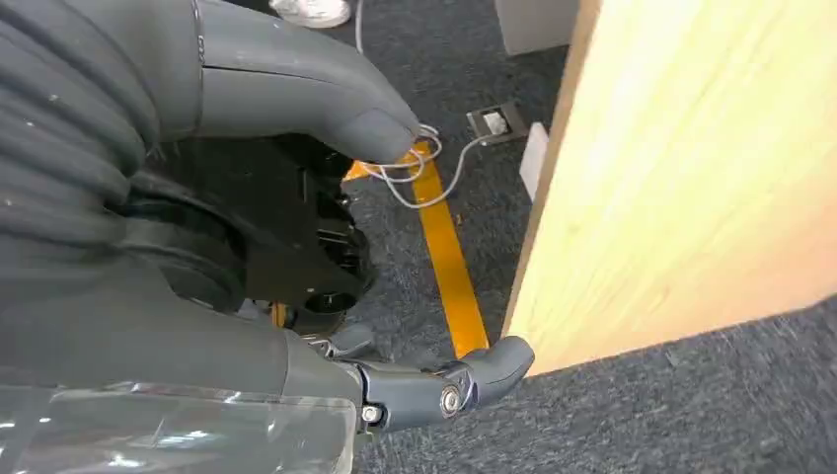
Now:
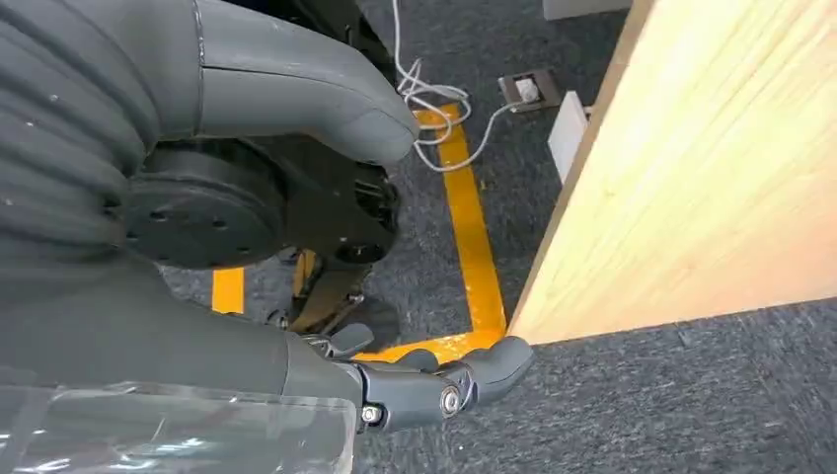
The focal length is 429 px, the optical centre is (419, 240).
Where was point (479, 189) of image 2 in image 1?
[455, 223]
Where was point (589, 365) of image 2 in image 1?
[579, 395]
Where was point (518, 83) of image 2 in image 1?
[486, 117]
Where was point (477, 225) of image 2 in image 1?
[455, 260]
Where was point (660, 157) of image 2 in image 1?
[622, 188]
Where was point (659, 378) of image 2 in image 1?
[651, 403]
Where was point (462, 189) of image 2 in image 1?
[438, 224]
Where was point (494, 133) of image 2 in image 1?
[466, 167]
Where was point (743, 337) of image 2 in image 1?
[729, 353]
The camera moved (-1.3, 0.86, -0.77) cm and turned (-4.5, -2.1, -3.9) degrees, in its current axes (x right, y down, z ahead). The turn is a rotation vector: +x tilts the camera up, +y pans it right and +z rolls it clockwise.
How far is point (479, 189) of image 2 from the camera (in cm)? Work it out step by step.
Same point in image 1: (455, 223)
Lens distortion: small
Corrected for the turn = (455, 223) rotated by (4.5, 2.1, 3.9) degrees = (473, 192)
Parallax in x = 473 − 479 = -6 px, too small to triangulate
Depth ≈ 100.8 cm
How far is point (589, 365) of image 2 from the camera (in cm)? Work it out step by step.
Same point in image 1: (579, 395)
Lens distortion: small
Corrected for the turn = (579, 395) rotated by (4.5, 2.1, 3.9) degrees = (583, 371)
Parallax in x = 583 − 589 = -6 px, too small to triangulate
Depth ≈ 77.4 cm
